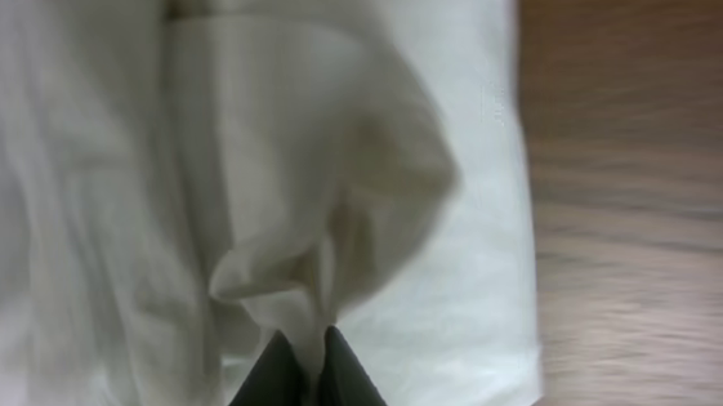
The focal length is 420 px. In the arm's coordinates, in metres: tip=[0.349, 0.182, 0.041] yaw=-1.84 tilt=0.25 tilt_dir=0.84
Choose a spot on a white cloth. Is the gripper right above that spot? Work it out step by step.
White cloth: pixel (200, 181)
Going straight down, the gripper lands at: (336, 263)
Gap right in the image ≈ -0.047 m
Gap up in the image ≈ 0.022 m
Image right, in the arm's axes = (cos(yaw), sin(yaw)) = (cos(-1.84), sin(-1.84)) = (-0.266, -0.964)
Image up, in the arm's axes = (-sin(yaw), cos(yaw)) = (0.964, -0.266)
Move = gap right × image right + gap up × image up = -0.047 × (-0.266, -0.964) + 0.022 × (0.964, -0.266) = (0.034, 0.039) m
Target = tip + move = (0.349, 0.182) + (0.034, 0.039) = (0.383, 0.221) m
Length of the move = √(0.034² + 0.039²) = 0.052 m
Lined up (within 0.02 m)? 0.052 ≥ 0.02, so no
